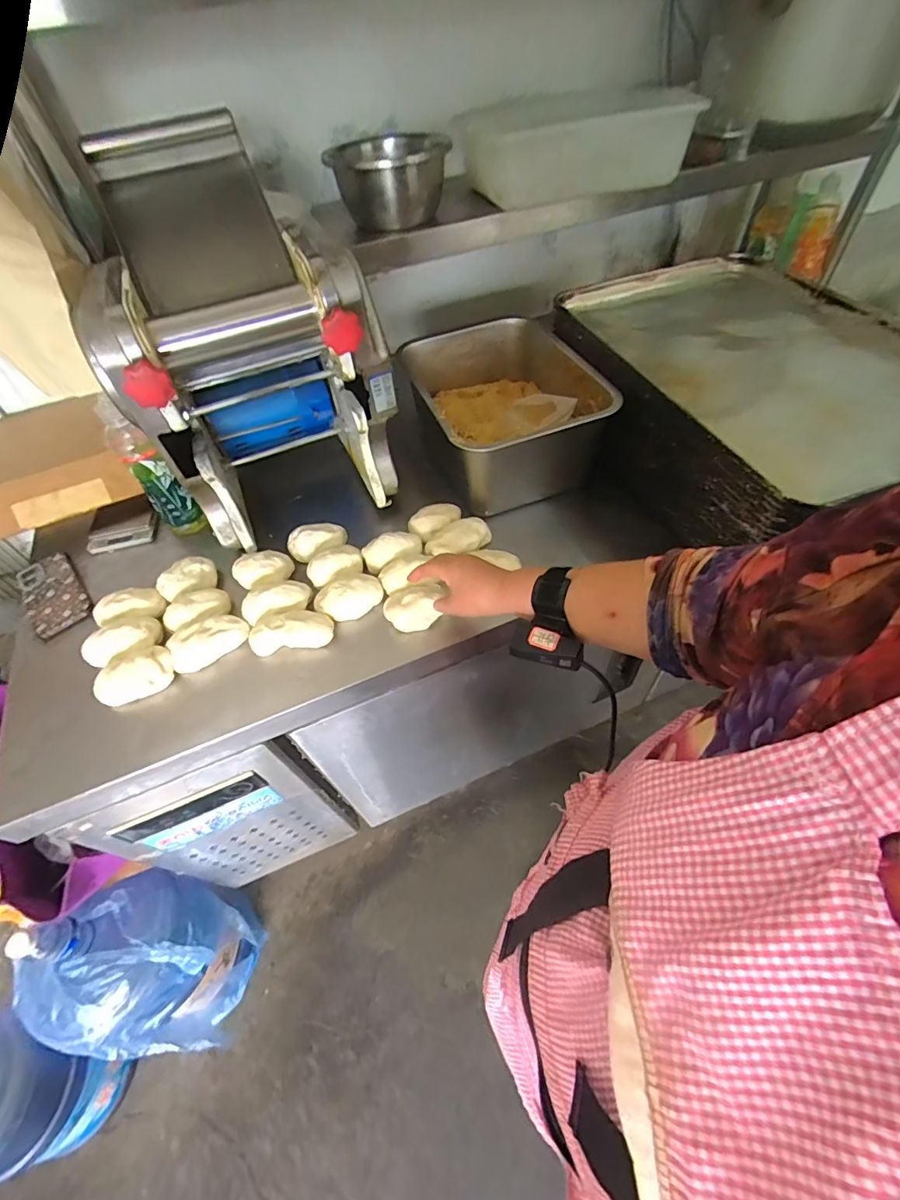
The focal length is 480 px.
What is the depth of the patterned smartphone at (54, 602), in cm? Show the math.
Edges: (34, 562), (68, 630)
Real size across the view: about 11.7 cm
Size in the image = sqrt((68 - 34)^2 + (630 - 562)^2) = 76 px
Depth = focal length * real size / size in the image = 480 * 11.7 / 76 = 73.9 cm
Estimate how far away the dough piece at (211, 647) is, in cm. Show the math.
Edges: (172, 663), (248, 625)
Real size across the view: about 11.6 cm
Size in the image = sqrt((248 - 172)^2 + (663 - 625)^2) = 85 px
Depth = focal length * real size / size in the image = 480 * 11.6 / 85 = 65.5 cm
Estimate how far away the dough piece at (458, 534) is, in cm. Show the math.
Edges: (424, 544), (491, 535)
Real size across the view: about 10.1 cm
Size in the image = sqrt((491 - 424)^2 + (544 - 535)^2) = 68 px
Depth = focal length * real size / size in the image = 480 * 10.1 / 68 = 71.3 cm
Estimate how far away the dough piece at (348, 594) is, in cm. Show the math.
Edges: (317, 611), (378, 580)
Real size across the view: about 9.6 cm
Size in the image = sqrt((378 - 317)^2 + (611 - 580)^2) = 68 px
Depth = focal length * real size / size in the image = 480 * 9.6 / 68 = 67.8 cm
